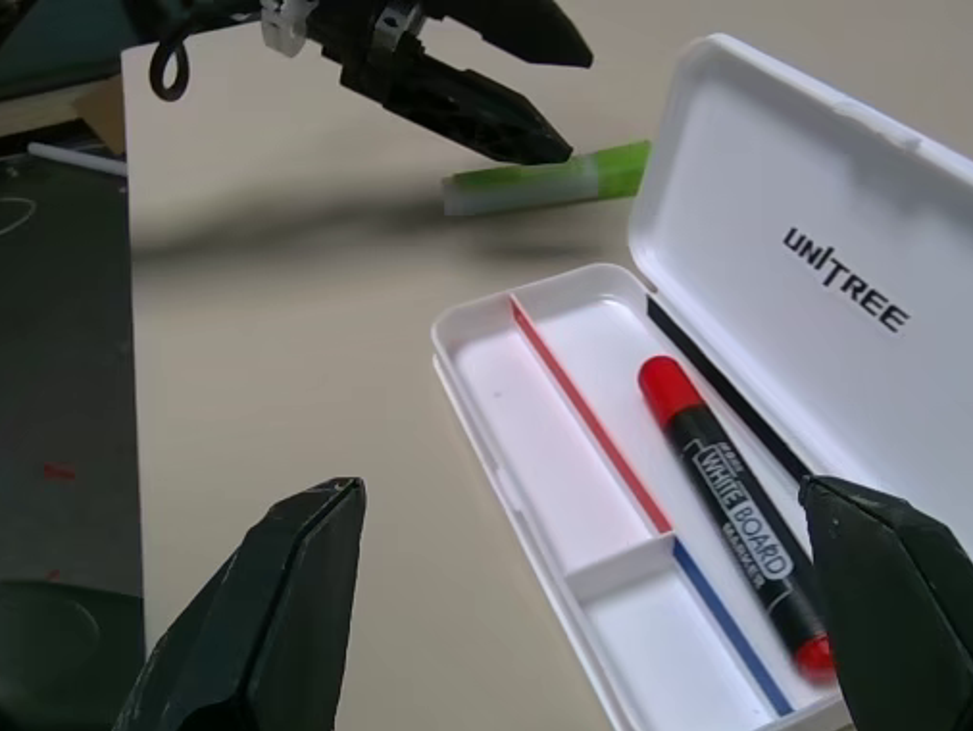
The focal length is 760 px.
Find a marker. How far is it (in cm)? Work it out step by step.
Location: (770, 556)
Edges: (721, 530), (770, 501)
Apparent span = √((770 - 721)² + (530 - 501)²) = 57 px
True span ≈ 1.6 cm
Depth = focal length × true span / apparent span = 760 × 1.6 / 57 = 21.3 cm
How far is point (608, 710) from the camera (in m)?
0.192
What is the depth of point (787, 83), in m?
0.226
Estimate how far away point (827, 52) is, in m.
0.471
